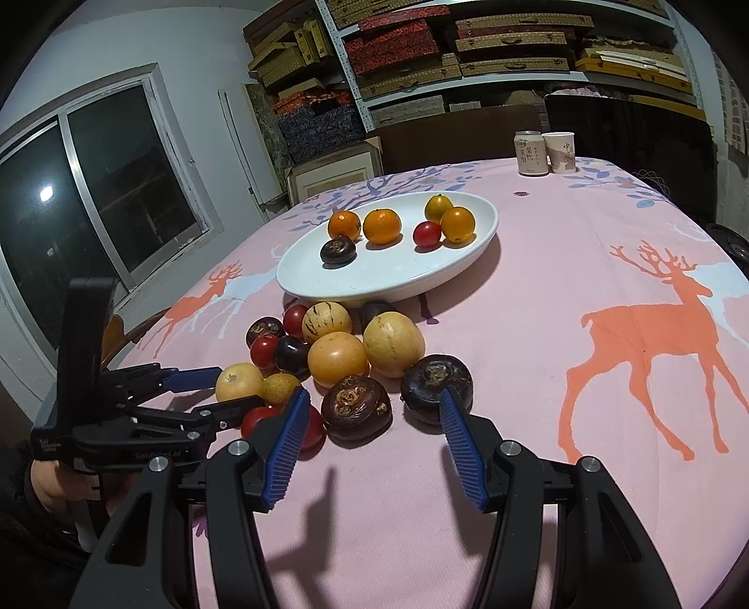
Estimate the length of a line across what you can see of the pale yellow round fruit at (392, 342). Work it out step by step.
Real size ≈ 3.6 cm
Edges: (370, 363), (413, 323)
Size in the image = √((413 - 370)² + (363 - 323)²) = 59 px
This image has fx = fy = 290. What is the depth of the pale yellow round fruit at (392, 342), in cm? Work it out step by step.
Depth = focal length × real size / size in the image = 290 × 3.6 / 59 = 17.7 cm
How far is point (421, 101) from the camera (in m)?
1.143
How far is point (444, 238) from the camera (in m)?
0.312
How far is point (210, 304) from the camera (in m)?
0.390
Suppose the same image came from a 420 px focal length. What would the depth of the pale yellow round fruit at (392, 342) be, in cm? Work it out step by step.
Depth = focal length × real size / size in the image = 420 × 3.6 / 59 = 25.6 cm
